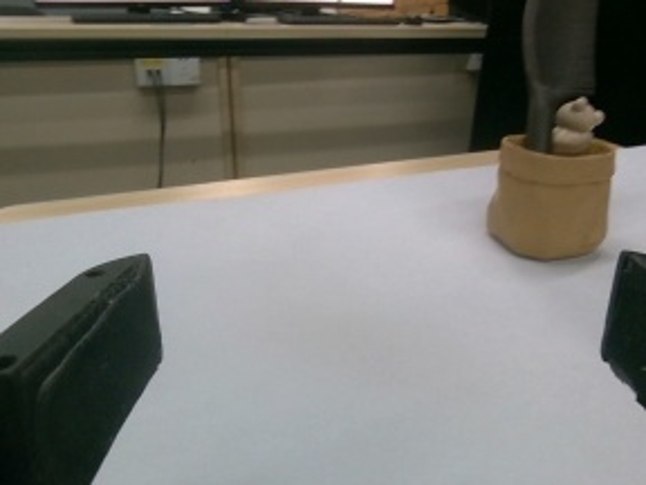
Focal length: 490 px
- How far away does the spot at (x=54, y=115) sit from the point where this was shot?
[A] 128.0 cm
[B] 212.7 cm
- A
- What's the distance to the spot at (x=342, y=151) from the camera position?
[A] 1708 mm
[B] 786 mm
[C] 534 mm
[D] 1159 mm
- A
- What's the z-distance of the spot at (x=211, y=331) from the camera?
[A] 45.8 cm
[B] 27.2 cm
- B
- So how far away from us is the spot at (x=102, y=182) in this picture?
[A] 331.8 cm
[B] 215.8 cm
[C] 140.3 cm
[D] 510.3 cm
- C
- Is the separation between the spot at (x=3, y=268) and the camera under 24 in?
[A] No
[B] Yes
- B
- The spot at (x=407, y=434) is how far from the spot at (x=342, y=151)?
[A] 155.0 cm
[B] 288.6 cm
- A
